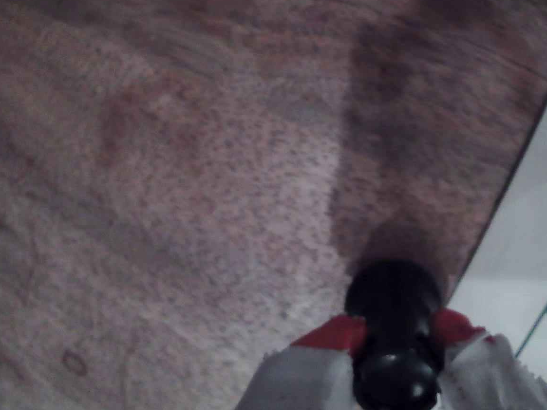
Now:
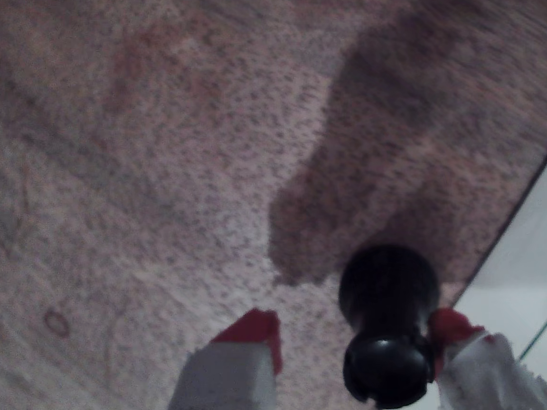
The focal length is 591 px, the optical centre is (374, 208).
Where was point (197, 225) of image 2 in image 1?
[191, 266]
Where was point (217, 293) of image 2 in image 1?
[216, 327]
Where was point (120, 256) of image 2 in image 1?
[126, 298]
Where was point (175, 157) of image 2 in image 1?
[165, 205]
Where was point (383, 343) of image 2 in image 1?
moved
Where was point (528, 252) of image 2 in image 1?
[500, 269]
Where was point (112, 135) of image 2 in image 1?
[107, 189]
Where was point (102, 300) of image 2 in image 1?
[112, 339]
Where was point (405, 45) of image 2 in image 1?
[362, 85]
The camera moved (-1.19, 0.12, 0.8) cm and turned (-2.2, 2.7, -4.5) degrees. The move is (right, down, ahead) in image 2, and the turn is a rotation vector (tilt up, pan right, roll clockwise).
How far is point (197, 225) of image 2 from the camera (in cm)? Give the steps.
Same point in image 1: (191, 266)
Lens distortion: too large to triangulate
Depth by eye ≈ 12.3 cm
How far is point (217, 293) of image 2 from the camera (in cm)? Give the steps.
Same point in image 1: (216, 327)
Lens distortion: too large to triangulate
Depth by eye ≈ 12.8 cm
